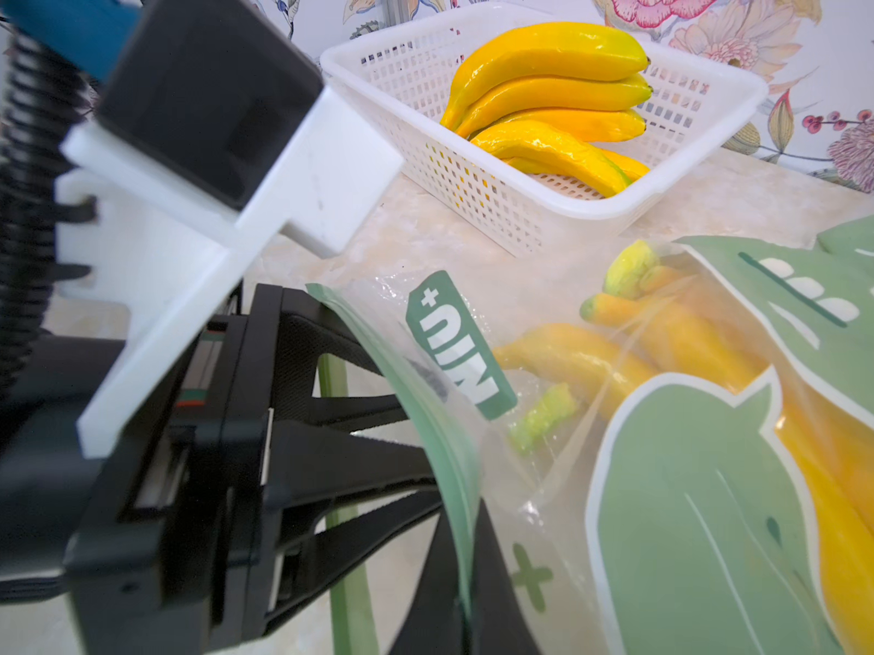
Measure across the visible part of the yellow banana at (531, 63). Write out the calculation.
True size ≈ 16.2 cm
Edge pixels: (450, 88), (629, 35)
Size in pixels = √((629 - 450)² + (88 - 35)²) = 187 px
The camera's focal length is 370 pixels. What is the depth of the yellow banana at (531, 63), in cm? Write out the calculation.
Depth = focal length · true size / size in pixels = 370 · 16.2 / 187 = 32.1 cm
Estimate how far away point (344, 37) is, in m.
0.616
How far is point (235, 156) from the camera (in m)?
0.066
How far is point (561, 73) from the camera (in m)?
0.334
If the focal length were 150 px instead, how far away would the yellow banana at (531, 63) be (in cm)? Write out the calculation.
Depth = focal length · true size / size in pixels = 150 · 16.2 / 187 = 13.0 cm
